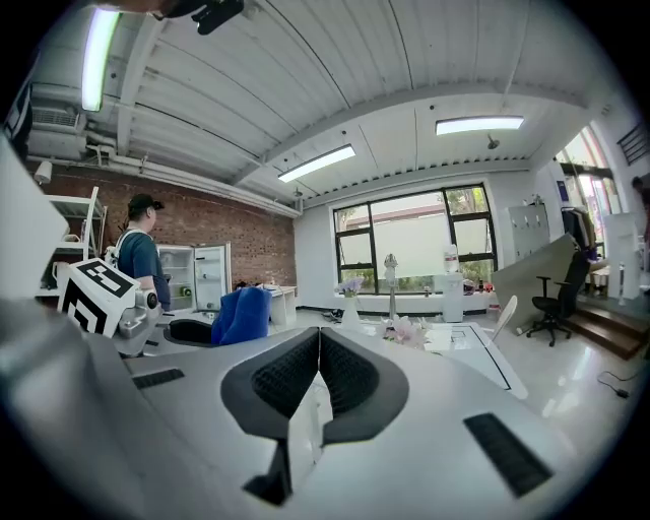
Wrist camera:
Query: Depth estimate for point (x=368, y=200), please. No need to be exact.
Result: Roughly 3.4 m.
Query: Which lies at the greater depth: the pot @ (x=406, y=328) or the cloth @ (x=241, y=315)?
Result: The pot.
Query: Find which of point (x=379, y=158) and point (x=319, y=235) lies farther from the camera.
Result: Point (x=319, y=235).
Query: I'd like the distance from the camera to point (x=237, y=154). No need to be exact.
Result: Roughly 1.9 m.
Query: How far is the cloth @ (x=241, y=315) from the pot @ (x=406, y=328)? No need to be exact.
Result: Roughly 0.4 m.
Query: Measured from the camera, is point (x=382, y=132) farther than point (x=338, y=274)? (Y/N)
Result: N.
